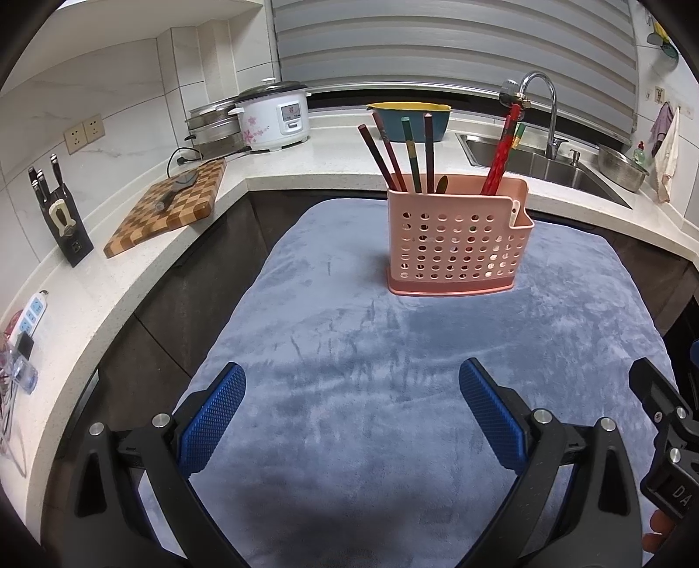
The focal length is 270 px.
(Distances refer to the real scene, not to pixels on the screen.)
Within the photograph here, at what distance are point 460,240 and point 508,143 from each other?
0.134m

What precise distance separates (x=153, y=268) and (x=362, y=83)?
1.024 meters

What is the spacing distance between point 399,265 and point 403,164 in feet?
1.224

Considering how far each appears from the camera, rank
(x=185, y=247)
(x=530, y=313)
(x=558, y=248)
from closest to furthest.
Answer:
(x=530, y=313), (x=558, y=248), (x=185, y=247)

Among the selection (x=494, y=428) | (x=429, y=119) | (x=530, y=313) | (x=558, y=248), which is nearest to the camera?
(x=494, y=428)

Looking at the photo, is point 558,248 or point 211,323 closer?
point 558,248

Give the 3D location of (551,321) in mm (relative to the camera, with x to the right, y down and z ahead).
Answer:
(266, 50, 279)

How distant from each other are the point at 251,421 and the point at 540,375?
31.2 cm

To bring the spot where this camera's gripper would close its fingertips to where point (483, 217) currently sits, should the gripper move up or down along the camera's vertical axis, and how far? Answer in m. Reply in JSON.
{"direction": "up", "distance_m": 0.107}

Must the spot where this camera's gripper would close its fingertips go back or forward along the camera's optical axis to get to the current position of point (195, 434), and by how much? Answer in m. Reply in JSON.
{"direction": "back", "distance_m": 0.069}

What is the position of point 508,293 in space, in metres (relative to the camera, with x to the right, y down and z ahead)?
(0.221, 0.014, 0.329)

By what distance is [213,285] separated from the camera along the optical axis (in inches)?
22.99

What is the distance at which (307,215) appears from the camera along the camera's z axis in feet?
1.830

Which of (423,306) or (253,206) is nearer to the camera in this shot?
(423,306)

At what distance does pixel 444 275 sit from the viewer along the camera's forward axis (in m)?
0.324

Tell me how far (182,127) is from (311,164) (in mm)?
765

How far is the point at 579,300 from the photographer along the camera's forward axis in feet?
0.957

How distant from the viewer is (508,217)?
258 millimetres

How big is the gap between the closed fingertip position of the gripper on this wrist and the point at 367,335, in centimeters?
17.6

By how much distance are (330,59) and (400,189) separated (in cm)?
98.5

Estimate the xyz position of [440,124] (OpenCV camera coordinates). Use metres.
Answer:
(0.279, -0.490, 0.693)

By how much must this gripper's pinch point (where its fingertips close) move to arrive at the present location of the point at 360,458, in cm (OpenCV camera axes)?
(0.9, 12.0, 7.2)

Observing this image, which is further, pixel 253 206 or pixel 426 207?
pixel 253 206

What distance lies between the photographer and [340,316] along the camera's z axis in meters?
0.331

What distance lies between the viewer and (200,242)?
1.691 ft

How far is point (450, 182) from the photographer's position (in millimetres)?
301

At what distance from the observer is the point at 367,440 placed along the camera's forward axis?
0.704ft
